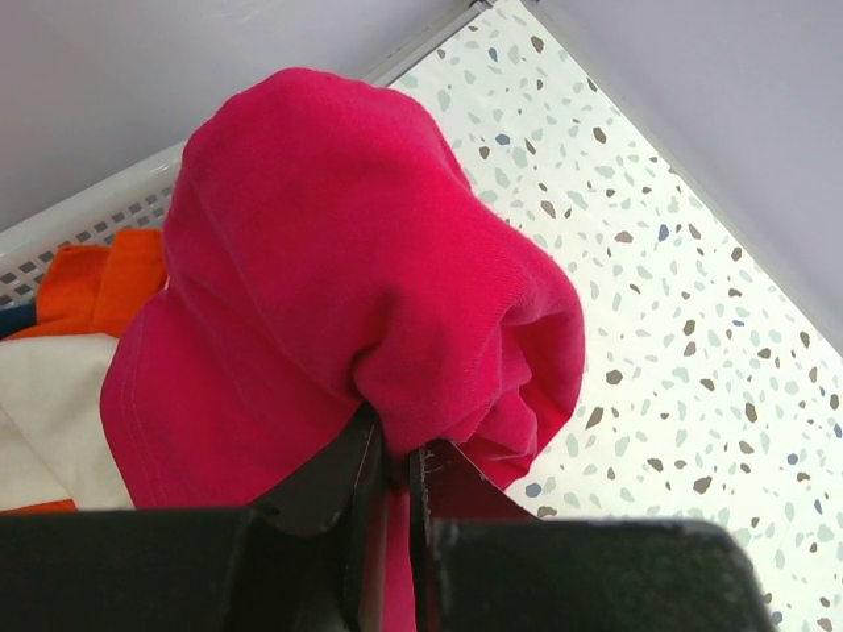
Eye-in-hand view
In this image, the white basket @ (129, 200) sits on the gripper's left.
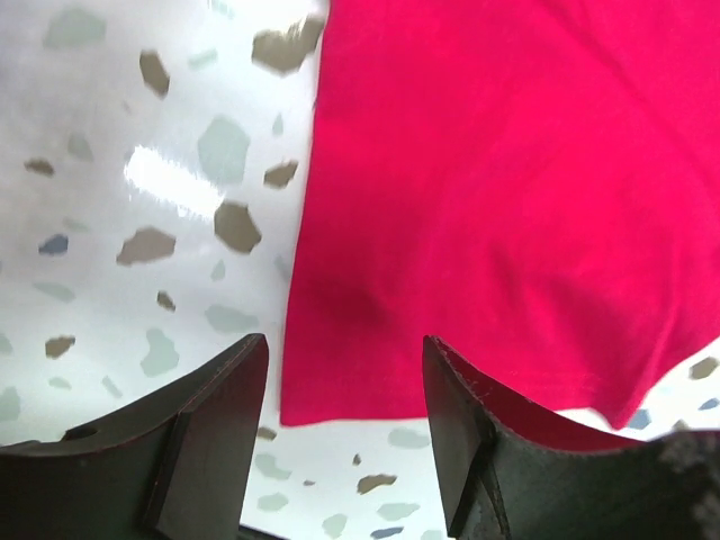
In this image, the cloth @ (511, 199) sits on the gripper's right.
